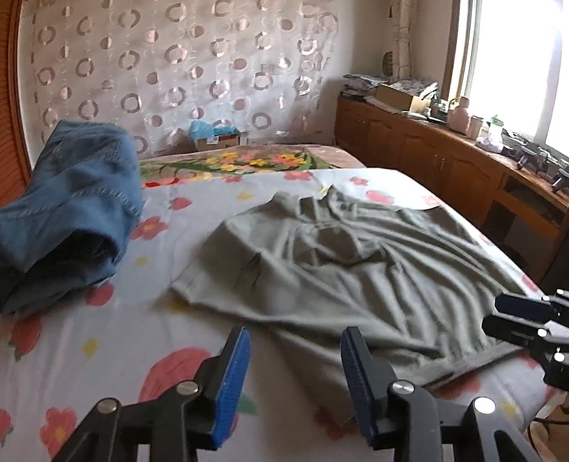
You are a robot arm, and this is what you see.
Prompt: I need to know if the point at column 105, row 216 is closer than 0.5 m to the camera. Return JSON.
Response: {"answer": true}

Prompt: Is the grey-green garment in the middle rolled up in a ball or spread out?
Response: It is spread out, with some wrinkles and folds.

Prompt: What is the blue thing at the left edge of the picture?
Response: A bunched-up piece of blue fabric

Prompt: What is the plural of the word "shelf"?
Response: The plural of "shelf" is "shelves".

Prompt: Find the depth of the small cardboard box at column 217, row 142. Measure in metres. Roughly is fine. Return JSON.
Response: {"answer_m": 1.8}

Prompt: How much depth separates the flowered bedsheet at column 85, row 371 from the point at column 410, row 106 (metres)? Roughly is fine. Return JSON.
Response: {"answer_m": 1.4}

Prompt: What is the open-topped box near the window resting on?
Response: The box is on top of the brown wooden cabinet.

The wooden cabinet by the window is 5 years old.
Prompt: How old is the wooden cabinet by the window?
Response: 5 years old

